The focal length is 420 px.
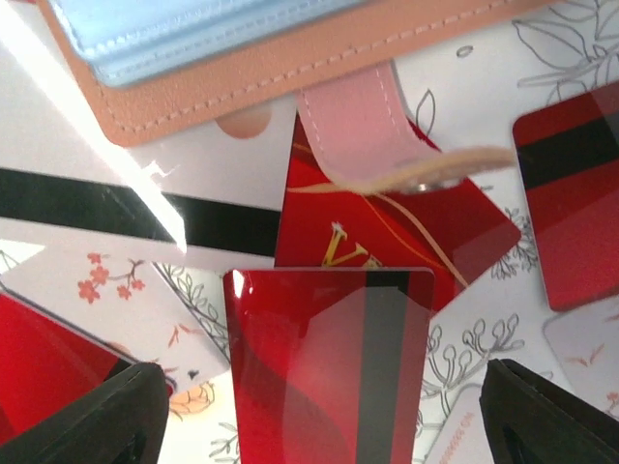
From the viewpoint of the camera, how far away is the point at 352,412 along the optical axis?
0.399ft

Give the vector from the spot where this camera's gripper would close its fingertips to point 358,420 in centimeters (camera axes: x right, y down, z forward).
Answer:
(1.0, 2.2, 2.8)

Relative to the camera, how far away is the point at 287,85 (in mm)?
85

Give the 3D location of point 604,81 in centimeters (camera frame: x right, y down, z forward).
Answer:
(6.5, -3.3, 8.8)

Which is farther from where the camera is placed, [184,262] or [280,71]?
[184,262]

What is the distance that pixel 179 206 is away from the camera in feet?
0.328

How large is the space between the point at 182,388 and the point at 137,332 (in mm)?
22

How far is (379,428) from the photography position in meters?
0.124

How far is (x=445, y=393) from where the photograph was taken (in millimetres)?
120

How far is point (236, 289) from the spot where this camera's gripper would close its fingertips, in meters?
0.033

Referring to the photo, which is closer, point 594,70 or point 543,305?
point 594,70

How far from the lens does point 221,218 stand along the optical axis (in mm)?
101

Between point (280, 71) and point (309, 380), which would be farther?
point (309, 380)

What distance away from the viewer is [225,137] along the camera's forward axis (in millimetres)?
94

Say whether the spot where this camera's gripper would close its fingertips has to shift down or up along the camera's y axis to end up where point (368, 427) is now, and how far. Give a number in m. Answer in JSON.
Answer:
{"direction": "down", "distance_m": 0.024}

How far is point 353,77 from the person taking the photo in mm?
87

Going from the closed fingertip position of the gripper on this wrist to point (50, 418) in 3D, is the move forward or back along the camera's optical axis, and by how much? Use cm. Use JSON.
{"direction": "back", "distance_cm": 2.8}

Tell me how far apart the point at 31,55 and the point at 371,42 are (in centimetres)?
7.2

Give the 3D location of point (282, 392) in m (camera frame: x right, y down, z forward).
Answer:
(-0.008, 0.046, 0.119)

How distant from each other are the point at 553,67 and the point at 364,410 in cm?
10.1

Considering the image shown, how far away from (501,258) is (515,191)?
17 mm

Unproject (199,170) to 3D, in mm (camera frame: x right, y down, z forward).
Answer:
(-25, -14, 97)

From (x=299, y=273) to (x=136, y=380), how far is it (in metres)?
0.043

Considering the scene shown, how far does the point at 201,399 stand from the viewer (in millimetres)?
122

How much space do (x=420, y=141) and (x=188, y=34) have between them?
0.051 metres
